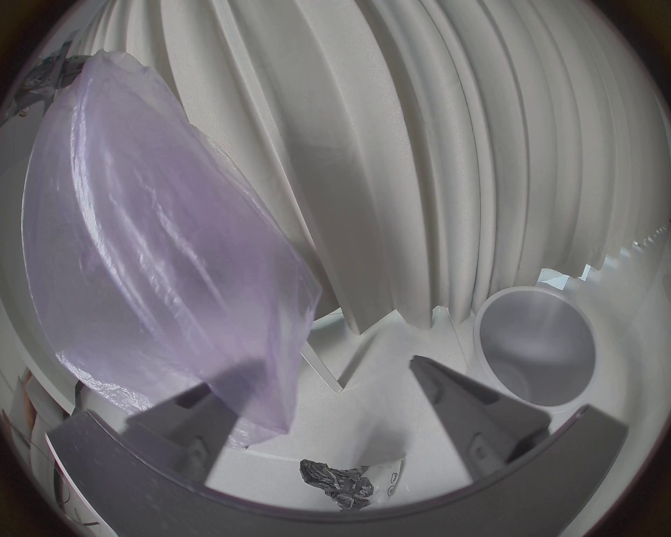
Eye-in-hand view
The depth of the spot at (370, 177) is 37.4 centimetres.
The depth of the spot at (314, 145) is 31.2 centimetres.
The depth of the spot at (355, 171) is 36.9 centimetres.
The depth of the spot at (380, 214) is 41.6 centimetres.
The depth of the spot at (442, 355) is 42.5 centimetres.
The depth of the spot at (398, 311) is 57.3 centimetres.
